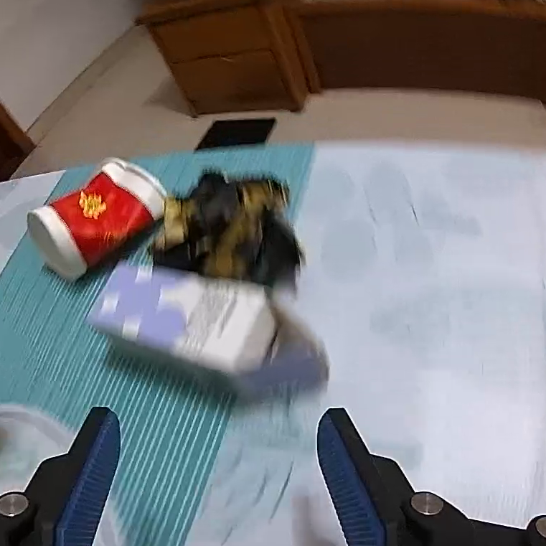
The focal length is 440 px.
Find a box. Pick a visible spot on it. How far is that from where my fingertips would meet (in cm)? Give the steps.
Where the fingertips would meet: at (216, 426), depth ~ 12.9 cm
Box: at (191, 321), depth ~ 20.2 cm
Ahead = object depth - fingertip depth = 20.2 - 12.9 = 7.3 cm
Right of the fingertips ~ -1.1 cm
Down from the fingertips ~ -2.9 cm
Total distance = sqrt(ahead**2 + right**2 + down**2) = sqrt(7.3**2 + (-1.1)**2 + (-2.9)**2) = 7.9 cm
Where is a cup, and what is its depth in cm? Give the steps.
Position in the image: (98, 217)
Opposite edges: (41, 255), (155, 178)
Apparent size = sqrt((155 - 41)**2 + (255 - 178)**2) = 138 px
True size ~ 9.6 cm
Distance from the camera = focal length * true size / apparent size = 440 * 9.6 / 138 = 30.6 cm
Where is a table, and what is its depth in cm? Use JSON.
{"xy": [486, 357], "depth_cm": 17.8}
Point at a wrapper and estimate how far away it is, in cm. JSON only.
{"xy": [234, 232], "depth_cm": 20.8}
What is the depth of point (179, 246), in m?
0.218
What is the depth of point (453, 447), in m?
0.164
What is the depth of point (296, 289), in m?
0.235
